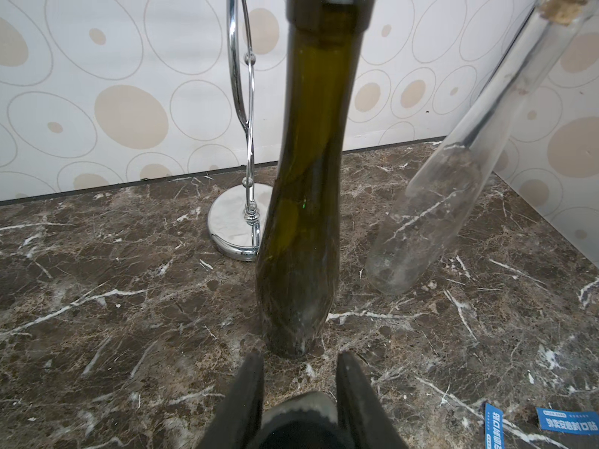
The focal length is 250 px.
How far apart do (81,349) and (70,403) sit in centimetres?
5.3

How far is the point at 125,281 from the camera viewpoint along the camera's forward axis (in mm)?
352

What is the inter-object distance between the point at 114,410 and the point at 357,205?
43.1 centimetres

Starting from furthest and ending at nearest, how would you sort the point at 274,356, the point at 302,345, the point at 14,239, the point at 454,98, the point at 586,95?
the point at 454,98 → the point at 586,95 → the point at 14,239 → the point at 274,356 → the point at 302,345

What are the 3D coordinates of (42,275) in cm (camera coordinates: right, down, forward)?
(-35.9, 6.6, 34.8)

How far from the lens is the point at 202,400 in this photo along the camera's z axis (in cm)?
28.0

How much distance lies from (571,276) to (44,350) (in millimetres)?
762

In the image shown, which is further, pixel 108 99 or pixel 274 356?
pixel 108 99

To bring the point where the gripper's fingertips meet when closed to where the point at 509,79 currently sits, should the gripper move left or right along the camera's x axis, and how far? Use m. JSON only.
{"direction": "right", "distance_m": 0.148}

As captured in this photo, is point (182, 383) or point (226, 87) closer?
point (182, 383)

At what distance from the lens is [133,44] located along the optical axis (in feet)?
1.154

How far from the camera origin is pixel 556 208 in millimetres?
533

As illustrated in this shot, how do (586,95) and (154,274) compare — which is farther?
(586,95)

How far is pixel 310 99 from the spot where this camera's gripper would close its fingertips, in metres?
0.096

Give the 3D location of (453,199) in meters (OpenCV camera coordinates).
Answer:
(0.148, -0.023, 0.243)

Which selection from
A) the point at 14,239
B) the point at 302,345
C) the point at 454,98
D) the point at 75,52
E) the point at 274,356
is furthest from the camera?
the point at 454,98

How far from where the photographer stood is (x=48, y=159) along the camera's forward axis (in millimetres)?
420

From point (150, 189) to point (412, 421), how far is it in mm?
510

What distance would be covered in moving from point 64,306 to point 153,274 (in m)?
0.107

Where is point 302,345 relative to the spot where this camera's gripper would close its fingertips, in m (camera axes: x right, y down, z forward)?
(0.004, 0.073, 0.178)

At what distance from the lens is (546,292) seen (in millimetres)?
395

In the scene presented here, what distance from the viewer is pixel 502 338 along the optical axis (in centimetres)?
34.8

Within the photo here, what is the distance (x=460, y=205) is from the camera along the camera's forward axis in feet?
0.805

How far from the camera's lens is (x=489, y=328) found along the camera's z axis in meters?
0.354

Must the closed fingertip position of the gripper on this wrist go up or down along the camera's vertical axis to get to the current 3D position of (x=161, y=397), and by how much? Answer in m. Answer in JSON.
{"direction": "down", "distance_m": 0.130}

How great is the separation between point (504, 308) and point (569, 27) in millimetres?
348

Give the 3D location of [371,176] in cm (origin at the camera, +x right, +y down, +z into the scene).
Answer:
(14.9, -9.3, 52.6)
